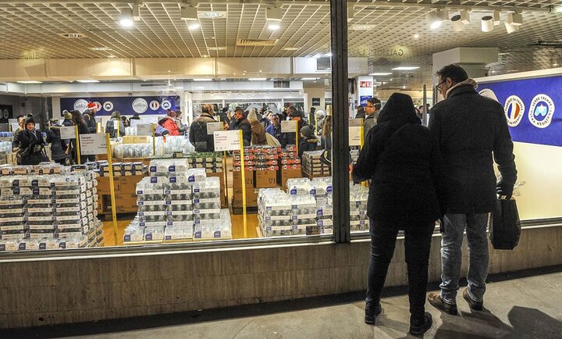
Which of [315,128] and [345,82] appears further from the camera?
[315,128]

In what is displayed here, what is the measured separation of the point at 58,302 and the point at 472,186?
2.95 m

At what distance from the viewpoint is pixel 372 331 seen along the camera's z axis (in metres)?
3.19

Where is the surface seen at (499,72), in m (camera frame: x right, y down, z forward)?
(5.62, -2.50, 12.37)

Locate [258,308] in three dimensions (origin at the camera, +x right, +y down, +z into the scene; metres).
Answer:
(-0.17, 1.04, 3.57)

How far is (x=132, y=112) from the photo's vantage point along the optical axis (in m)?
18.0

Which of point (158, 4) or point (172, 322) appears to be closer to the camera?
point (172, 322)

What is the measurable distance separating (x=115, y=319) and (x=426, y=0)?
179 inches

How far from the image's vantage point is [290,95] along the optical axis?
53.6ft

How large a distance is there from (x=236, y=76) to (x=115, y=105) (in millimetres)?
9235

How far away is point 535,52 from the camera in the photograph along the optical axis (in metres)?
9.66

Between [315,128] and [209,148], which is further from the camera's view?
[315,128]

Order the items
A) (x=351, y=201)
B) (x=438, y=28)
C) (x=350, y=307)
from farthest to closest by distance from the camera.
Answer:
(x=438, y=28) > (x=351, y=201) > (x=350, y=307)

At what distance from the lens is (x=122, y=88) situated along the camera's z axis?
16.2 metres

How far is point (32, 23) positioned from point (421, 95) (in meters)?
14.6

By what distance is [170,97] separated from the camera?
1783cm

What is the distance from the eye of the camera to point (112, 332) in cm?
327

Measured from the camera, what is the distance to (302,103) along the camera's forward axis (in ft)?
54.0

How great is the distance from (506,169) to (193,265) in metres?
2.29

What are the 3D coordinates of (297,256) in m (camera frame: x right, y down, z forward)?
(0.13, 0.66, 3.67)

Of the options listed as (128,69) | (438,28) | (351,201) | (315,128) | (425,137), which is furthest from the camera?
(315,128)

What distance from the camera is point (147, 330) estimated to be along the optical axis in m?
3.29

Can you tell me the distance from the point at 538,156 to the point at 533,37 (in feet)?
14.1
